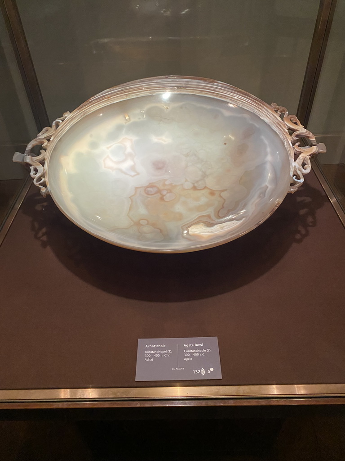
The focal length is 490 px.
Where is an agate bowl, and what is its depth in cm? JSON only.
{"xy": [172, 163], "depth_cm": 127.0}
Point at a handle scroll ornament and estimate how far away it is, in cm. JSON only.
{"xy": [298, 148], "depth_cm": 114.3}
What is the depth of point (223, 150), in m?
1.28
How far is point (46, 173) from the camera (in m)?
1.13
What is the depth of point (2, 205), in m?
1.32
